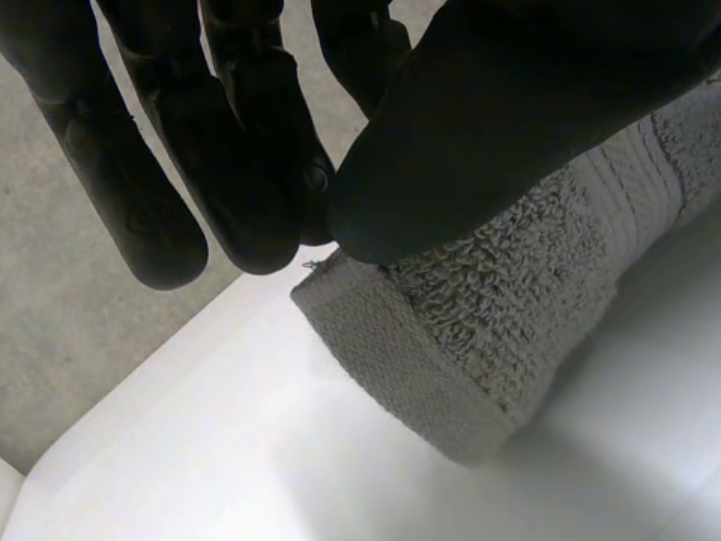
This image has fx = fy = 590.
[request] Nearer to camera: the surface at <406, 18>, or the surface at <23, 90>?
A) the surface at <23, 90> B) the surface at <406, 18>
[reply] A
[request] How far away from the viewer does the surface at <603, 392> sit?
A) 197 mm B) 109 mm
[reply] A
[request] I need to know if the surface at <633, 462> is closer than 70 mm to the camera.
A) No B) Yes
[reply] A
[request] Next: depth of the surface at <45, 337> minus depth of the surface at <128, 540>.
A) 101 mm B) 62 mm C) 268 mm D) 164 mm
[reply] C
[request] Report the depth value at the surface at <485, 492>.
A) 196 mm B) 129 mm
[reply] A
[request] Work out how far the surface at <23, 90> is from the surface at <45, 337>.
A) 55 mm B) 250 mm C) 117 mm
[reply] B
